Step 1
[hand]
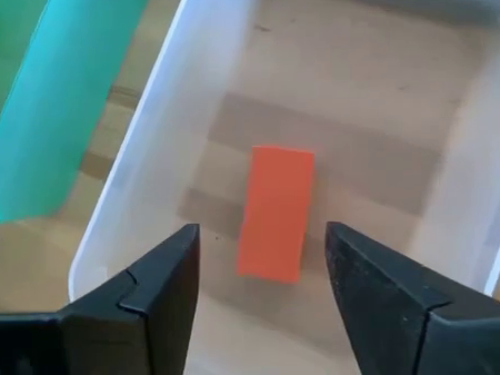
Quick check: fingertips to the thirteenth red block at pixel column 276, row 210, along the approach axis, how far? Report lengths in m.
~0.057 m
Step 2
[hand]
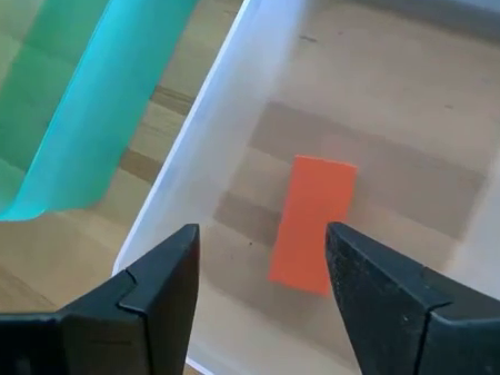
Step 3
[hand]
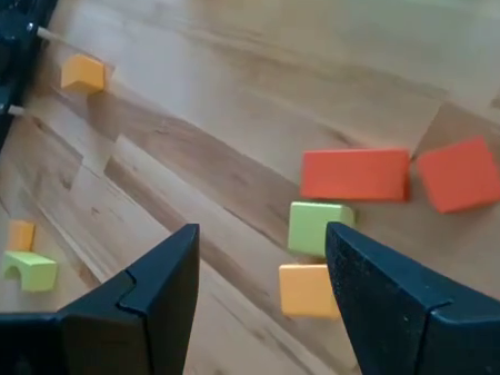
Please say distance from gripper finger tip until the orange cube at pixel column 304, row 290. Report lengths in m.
~0.113 m
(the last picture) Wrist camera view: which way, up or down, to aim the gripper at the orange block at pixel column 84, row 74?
up
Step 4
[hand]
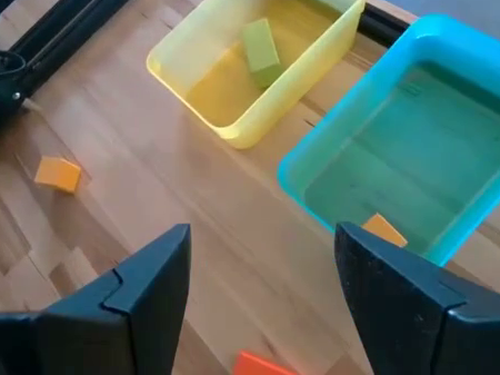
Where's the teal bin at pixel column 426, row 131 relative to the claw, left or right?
right
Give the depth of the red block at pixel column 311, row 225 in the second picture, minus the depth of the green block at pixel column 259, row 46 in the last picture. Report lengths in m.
-0.212 m
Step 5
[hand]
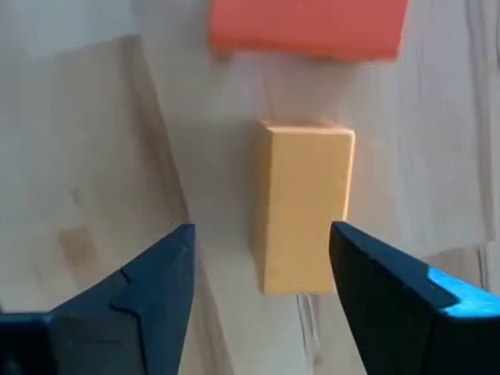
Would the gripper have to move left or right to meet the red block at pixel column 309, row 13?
right
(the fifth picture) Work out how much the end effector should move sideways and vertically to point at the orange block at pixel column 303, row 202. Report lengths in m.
right 0.014 m / up 0.005 m
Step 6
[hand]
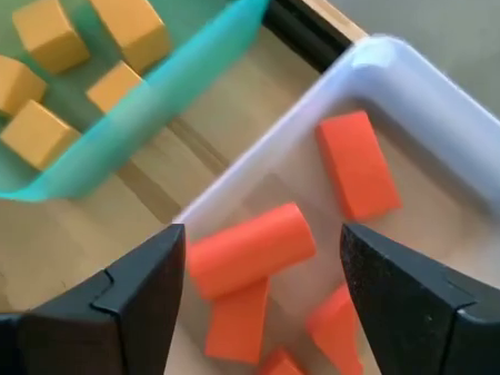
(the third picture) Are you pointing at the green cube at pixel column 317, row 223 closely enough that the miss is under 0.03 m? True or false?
false
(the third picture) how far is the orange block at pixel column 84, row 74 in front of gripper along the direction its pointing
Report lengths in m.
~0.287 m
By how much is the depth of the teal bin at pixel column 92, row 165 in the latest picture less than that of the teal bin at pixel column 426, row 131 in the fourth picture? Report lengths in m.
0.135 m
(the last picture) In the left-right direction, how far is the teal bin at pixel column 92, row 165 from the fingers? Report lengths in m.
left 0.085 m
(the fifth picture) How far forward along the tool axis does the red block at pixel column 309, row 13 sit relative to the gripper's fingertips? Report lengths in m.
~0.026 m
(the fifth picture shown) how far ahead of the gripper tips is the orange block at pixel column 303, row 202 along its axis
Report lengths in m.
~0.015 m
